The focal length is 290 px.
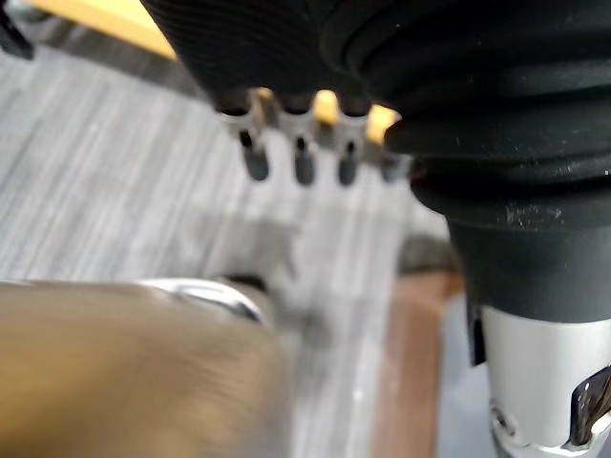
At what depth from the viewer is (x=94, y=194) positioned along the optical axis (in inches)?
19.62

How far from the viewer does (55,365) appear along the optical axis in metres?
0.102

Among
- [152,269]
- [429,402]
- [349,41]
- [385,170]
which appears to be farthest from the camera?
[152,269]

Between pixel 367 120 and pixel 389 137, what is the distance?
0.226ft

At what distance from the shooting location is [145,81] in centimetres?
55.5

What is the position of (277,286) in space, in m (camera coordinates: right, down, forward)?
(-0.069, 0.093, 0.548)

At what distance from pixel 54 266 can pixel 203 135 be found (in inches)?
13.17

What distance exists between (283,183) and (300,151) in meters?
0.439

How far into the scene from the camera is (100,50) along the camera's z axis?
0.545 meters

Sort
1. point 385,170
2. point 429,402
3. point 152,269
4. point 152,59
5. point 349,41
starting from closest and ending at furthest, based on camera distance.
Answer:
point 349,41, point 385,170, point 429,402, point 152,269, point 152,59

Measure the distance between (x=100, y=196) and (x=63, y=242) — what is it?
9.4cm

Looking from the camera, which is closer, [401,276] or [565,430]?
[565,430]

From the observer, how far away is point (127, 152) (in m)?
0.524

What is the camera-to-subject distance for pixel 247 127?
129 mm

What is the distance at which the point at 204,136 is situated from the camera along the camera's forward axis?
564 millimetres

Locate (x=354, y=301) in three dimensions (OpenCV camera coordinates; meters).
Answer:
(0.083, 0.130, 0.583)

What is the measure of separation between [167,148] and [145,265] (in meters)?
0.221

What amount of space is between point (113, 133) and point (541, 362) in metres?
0.655

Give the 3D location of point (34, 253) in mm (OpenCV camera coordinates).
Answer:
(-446, 25, 461)

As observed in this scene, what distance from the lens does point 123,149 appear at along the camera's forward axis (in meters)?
0.523

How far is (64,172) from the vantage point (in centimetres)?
49.2

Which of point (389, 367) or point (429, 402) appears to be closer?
point (429, 402)

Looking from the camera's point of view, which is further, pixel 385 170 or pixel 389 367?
pixel 389 367
